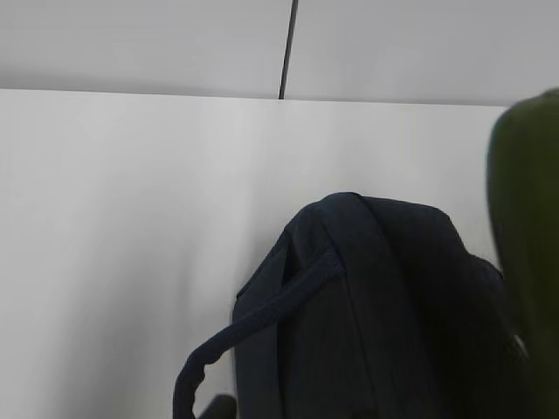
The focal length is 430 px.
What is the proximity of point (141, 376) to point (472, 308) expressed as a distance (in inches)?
10.76

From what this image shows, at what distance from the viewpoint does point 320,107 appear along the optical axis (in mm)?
540

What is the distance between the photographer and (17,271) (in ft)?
1.281

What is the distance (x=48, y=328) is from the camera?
0.367 metres

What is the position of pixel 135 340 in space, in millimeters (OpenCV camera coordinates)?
(-123, 124, 370)

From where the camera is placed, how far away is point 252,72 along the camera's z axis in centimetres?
49.9

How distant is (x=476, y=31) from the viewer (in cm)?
47.2

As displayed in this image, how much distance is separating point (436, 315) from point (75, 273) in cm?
32.4

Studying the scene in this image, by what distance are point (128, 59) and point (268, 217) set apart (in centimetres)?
23.6

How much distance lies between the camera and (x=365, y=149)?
0.514 m

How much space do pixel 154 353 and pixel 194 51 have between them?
1.023ft

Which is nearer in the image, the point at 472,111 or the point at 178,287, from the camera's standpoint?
the point at 178,287

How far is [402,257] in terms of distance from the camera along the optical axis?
0.218 m

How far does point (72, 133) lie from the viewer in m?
0.483

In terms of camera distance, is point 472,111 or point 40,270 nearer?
point 40,270

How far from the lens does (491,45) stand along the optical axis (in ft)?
1.601

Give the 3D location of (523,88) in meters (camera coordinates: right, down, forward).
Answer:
(0.304, -0.133, 0.540)

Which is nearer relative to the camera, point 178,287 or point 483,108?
point 178,287

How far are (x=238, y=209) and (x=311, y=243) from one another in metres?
0.242

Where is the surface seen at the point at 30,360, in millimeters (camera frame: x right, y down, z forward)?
(-203, 134, 352)

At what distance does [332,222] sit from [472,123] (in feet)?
1.349
